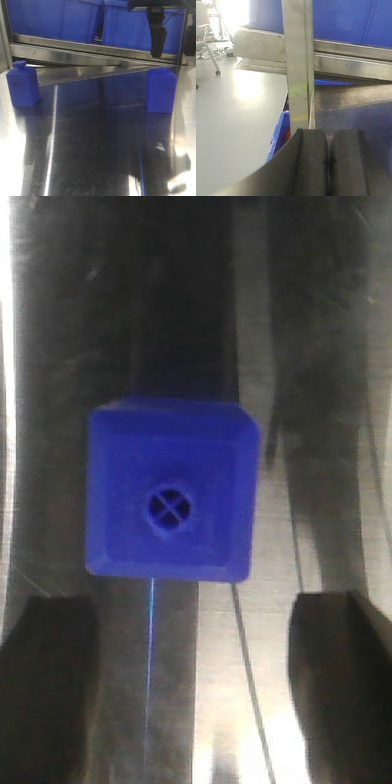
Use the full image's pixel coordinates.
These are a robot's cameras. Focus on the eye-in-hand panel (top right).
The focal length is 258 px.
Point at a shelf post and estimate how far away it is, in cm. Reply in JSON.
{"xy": [297, 51], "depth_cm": 56.7}
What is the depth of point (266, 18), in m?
0.636
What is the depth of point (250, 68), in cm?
65.1
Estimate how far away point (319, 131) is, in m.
0.117
